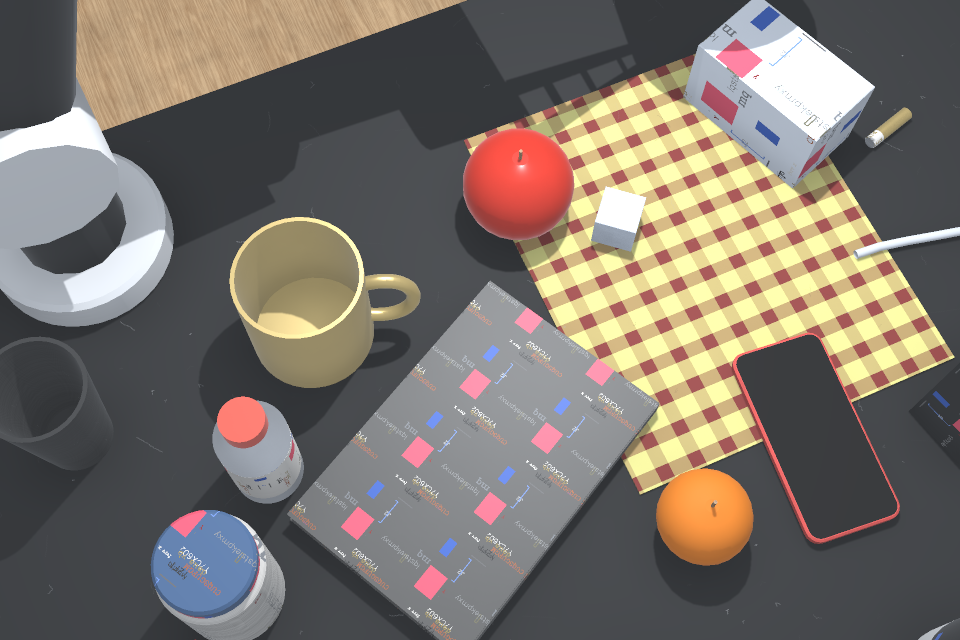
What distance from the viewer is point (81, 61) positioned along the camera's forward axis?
185.8 cm

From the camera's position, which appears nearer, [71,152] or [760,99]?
[71,152]

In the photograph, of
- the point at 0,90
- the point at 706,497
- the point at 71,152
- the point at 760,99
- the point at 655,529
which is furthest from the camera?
the point at 760,99

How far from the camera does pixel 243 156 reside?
0.97 meters

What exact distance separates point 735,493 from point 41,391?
1.577ft

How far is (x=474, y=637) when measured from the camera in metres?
0.81

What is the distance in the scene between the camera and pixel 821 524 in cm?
84.5

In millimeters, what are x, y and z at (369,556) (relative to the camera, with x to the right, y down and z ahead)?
(-75, 161, 826)

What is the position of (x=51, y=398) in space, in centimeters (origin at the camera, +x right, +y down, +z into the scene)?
(-30.3, 5.5, 85.9)

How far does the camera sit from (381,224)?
3.095ft

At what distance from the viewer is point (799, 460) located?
86.3 cm

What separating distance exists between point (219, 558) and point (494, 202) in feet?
1.05

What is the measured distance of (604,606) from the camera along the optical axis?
0.83m

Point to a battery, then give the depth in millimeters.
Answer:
(888, 128), 969 millimeters

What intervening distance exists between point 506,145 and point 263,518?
1.042ft

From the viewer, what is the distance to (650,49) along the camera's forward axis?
100.8 cm

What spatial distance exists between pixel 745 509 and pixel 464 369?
22.0cm

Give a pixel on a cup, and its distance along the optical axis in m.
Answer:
[48, 401], 0.860 m

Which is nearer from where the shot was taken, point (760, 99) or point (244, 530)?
point (244, 530)
